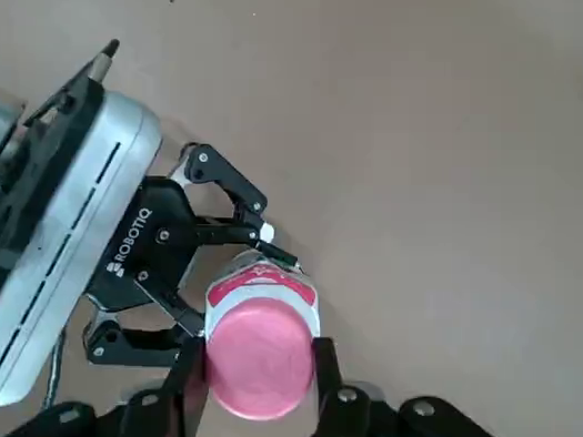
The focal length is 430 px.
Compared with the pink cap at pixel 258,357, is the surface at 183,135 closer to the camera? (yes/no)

No.

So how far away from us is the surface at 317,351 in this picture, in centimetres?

About 13.6 centimetres.

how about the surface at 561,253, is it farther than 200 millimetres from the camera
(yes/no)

Yes.

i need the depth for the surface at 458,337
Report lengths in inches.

About 14.0 inches.

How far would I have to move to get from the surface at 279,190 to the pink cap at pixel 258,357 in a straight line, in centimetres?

About 21.7 centimetres.

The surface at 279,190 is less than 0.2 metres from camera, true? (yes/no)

No.

